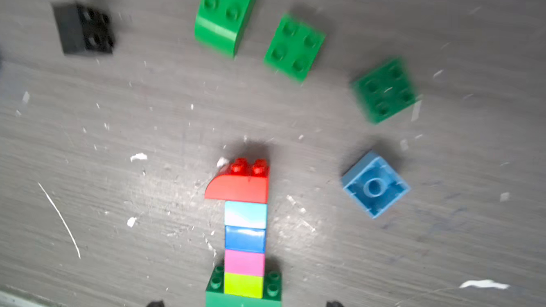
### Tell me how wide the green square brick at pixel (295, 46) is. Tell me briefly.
Close to 1.2 inches.

